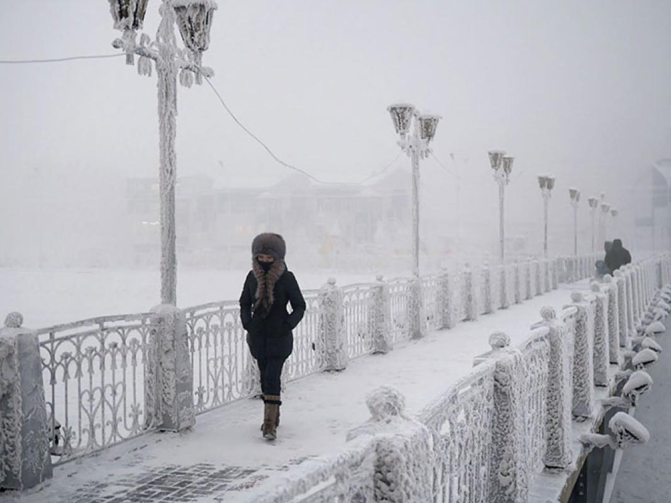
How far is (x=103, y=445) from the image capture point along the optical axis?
650 centimetres

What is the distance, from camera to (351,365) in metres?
11.5

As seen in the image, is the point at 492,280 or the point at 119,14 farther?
the point at 492,280

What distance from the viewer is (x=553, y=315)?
20.3ft

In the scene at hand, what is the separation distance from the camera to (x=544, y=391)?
5957 millimetres

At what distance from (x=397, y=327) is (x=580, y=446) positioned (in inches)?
287

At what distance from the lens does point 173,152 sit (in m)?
7.94

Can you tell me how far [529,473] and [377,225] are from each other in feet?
189

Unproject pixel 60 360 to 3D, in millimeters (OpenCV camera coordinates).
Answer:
(-2430, 963, 6060)

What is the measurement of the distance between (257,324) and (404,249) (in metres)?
49.7

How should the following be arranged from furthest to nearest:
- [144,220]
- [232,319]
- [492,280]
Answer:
1. [144,220]
2. [492,280]
3. [232,319]

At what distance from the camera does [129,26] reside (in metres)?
7.29

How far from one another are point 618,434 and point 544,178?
2545 cm

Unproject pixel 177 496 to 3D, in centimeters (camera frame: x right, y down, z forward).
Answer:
(-121, 187, 525)

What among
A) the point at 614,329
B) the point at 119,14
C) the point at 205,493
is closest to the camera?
the point at 205,493

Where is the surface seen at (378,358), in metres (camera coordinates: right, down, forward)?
(0.77, 1.92, 12.32)

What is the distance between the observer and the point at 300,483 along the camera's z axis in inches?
83.0

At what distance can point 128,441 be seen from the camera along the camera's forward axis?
6907mm

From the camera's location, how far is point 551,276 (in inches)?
1161

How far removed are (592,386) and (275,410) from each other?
12.8ft

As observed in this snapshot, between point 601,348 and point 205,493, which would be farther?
point 601,348

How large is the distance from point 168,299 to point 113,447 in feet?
5.81

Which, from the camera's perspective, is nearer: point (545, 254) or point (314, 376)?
point (314, 376)
